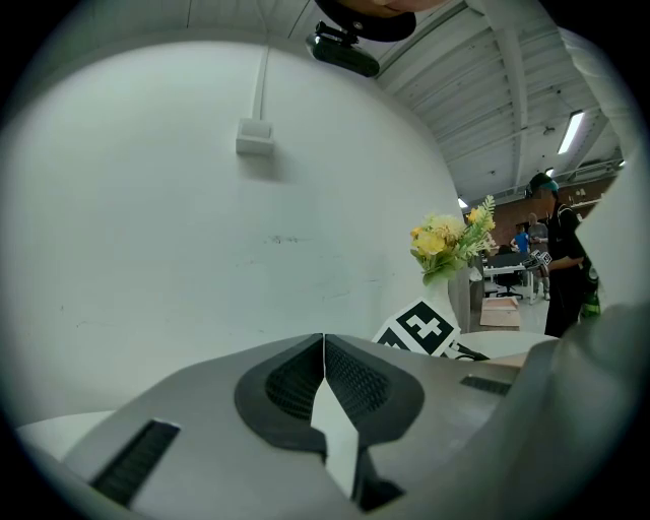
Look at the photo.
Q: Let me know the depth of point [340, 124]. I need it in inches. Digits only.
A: 19.1
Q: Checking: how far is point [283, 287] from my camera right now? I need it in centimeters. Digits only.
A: 32.1
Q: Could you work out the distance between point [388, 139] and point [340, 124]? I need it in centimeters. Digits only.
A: 34.8
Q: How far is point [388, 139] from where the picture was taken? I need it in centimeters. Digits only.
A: 66.4
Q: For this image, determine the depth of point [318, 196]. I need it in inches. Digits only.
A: 15.5
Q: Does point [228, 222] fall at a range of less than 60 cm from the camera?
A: yes
